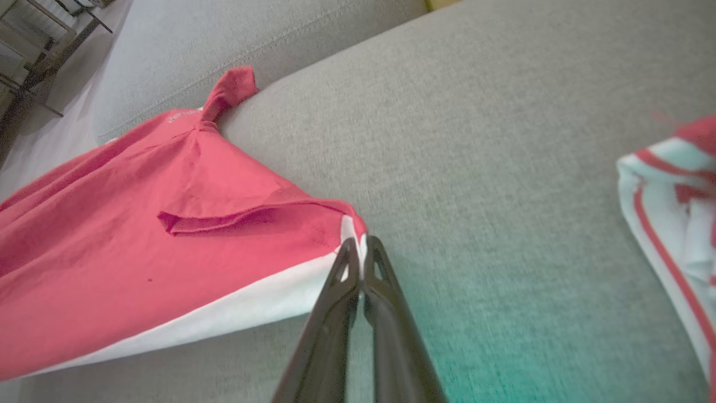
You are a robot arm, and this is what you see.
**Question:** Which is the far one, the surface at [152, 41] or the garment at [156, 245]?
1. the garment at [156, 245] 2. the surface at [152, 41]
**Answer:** 2

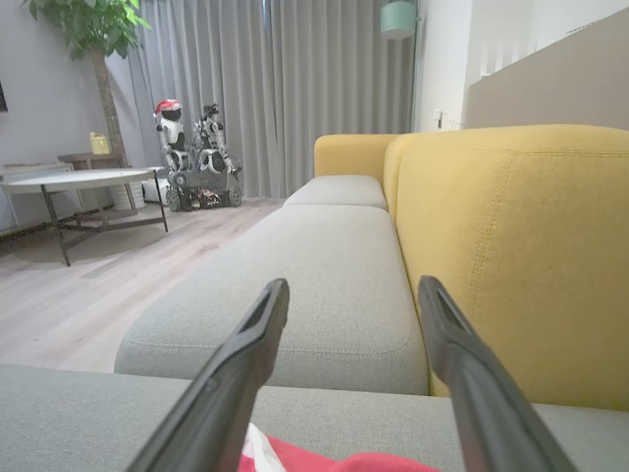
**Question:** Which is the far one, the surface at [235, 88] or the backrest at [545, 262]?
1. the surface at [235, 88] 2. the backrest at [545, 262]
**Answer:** 1

